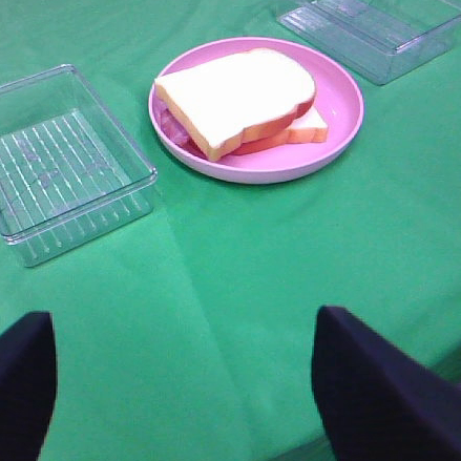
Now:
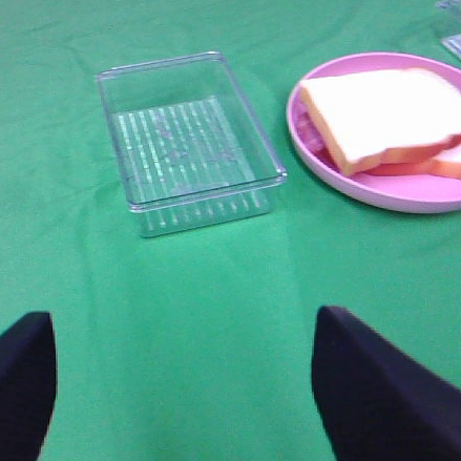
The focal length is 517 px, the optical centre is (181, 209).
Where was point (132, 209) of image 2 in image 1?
[10, 241]
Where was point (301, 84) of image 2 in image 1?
[157, 82]
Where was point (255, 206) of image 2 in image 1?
[136, 208]
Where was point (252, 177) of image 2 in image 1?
[128, 181]
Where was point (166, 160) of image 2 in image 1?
[38, 182]
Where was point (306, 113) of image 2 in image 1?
[167, 110]
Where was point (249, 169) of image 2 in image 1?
[123, 174]
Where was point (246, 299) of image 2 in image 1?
[144, 303]
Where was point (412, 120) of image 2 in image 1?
[261, 97]
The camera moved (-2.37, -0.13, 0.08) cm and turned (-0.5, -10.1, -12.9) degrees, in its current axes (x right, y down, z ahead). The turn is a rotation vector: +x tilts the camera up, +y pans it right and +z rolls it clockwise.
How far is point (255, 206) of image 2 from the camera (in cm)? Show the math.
In image 1: (136, 208)
Lens distortion: small
Corrected for the turn = (136, 208) rotated by (0.5, 10.1, 12.9) degrees = (228, 204)
Disparity in x = 228 - 255 = -27 px
Pixels from centre = 228 - 181 = 47 px
Depth = (focal length * move right - pixels from centre * move ahead) / disparity = (517 * (-2.37) - 47 * 0.08) / (-27) = (-1225.29 - 3.76) / (-27) = -1229.05 / (-27) = 45.5 cm
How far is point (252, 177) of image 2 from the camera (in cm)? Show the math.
In image 1: (128, 181)
Lens distortion: small
Corrected for the turn = (128, 181) rotated by (0.5, 10.1, 12.9) degrees = (227, 176)
Disparity in x = 227 - 252 = -25 px
Pixels from centre = 227 - 181 = 46 px
Depth = (focal length * move right - pixels from centre * move ahead) / disparity = (517 * (-2.37) - 46 * 0.08) / (-25) = (-1225.29 - 3.68) / (-25) = -1228.97 / (-25) = 49.2 cm
